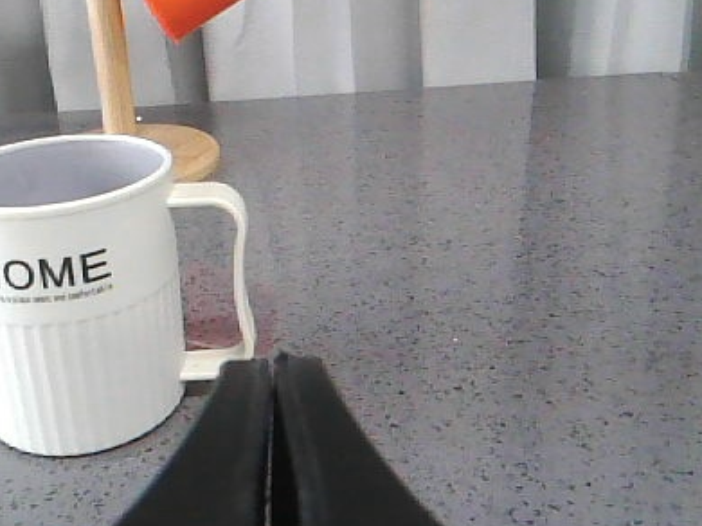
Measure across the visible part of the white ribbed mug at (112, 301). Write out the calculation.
True span ≈ 12.0 cm
Endpoints: (71, 136), (145, 431)
Apparent span = √((145 - 71)² + (431 - 136)²) = 304 px
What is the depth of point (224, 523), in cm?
7.5
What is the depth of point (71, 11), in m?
0.759
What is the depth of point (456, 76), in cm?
76.8
